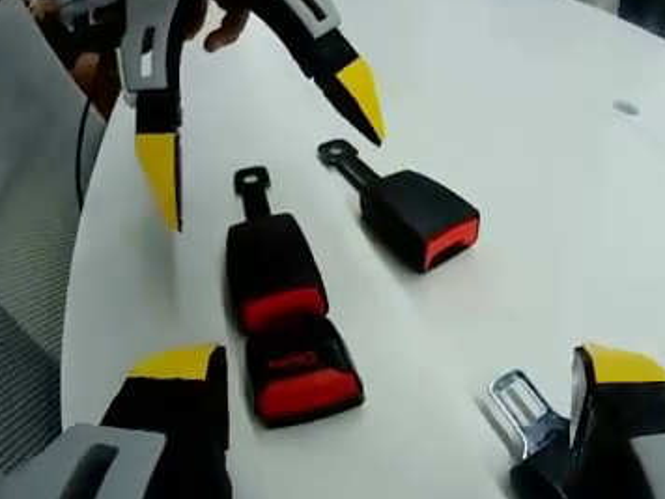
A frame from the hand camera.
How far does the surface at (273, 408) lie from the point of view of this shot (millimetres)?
I'd say 174 millimeters.
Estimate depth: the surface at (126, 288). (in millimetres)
About 248 millimeters.
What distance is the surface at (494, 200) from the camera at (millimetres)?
I'd say 295 millimeters.
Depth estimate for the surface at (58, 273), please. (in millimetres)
Close to 270 millimeters.
